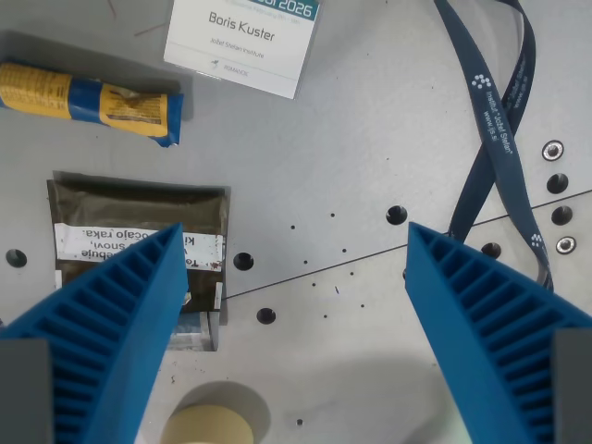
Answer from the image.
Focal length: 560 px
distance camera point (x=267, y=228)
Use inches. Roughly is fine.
19
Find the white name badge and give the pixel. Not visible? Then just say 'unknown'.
(x=245, y=42)
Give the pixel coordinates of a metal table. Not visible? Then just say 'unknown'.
(x=351, y=139)
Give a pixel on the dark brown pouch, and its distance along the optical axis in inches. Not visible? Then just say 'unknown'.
(x=139, y=216), 18 in
